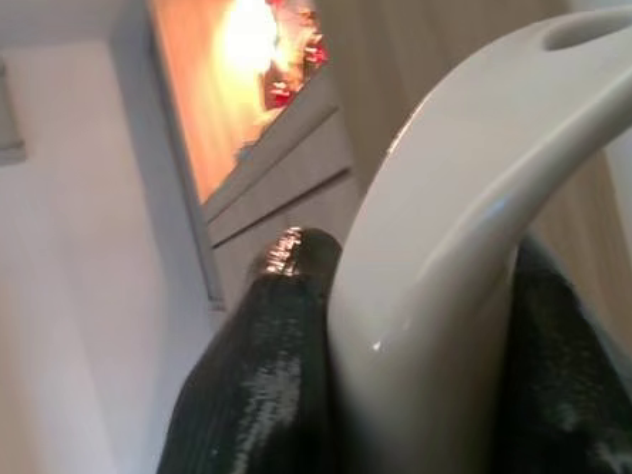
distance from camera to the surface at (x=396, y=407) (cm)? Round it. Don't use digits.
six centimetres
Compared with the surface at (x=451, y=440), is the surface at (x=392, y=2) closer to the camera?
no
Who's farther from the camera here, the surface at (x=377, y=19) or the surface at (x=504, y=407)?
the surface at (x=377, y=19)
Looking at this photo, what's the depth of the surface at (x=393, y=471) (cm)? Round it. Don't use digits.
six centimetres
